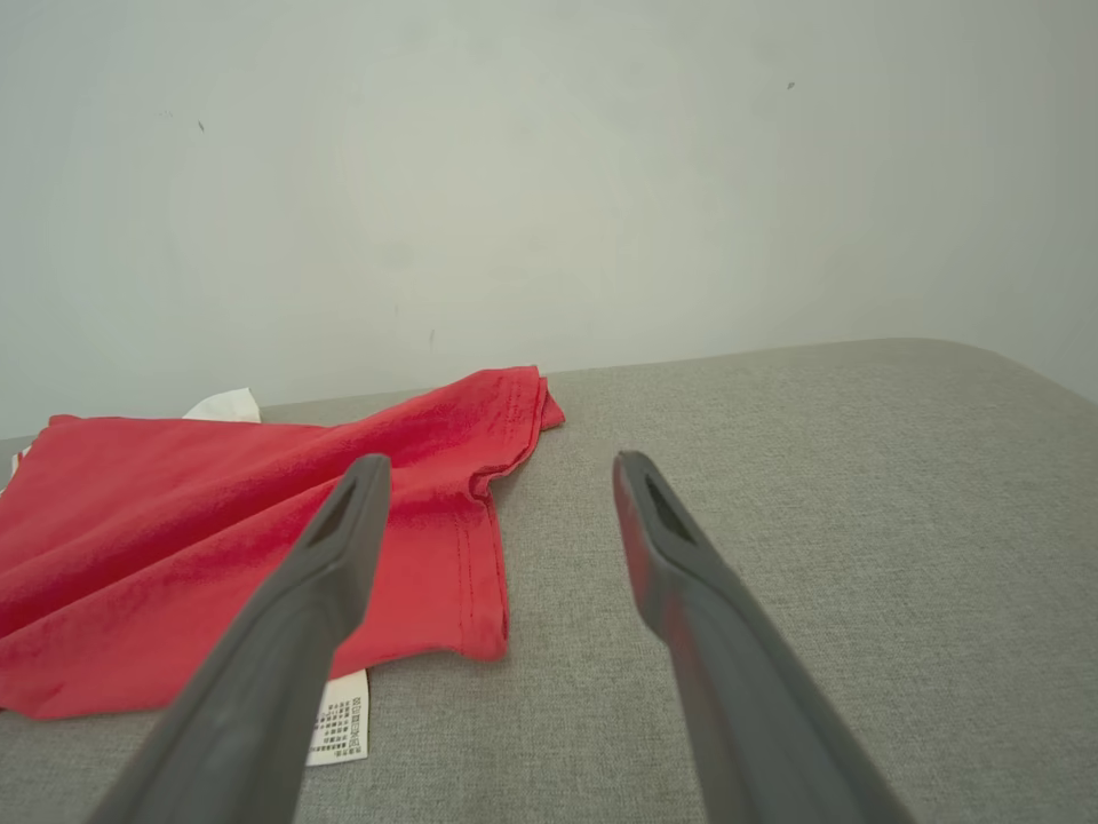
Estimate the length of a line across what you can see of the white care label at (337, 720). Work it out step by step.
Real size: about 3.0 cm
Edges: (337, 679), (337, 762)
Apparent size = 762 - 679 = 83 px
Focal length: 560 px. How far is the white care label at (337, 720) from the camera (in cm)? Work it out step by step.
Depth = focal length * real size / apparent size = 560 * 3.0 / 83 = 20.2 cm
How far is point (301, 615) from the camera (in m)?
0.075
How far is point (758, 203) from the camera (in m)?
0.560
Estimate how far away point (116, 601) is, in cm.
25.7
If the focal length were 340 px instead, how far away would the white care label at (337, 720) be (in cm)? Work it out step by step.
Depth = focal length * real size / apparent size = 340 * 3.0 / 83 = 12.3 cm
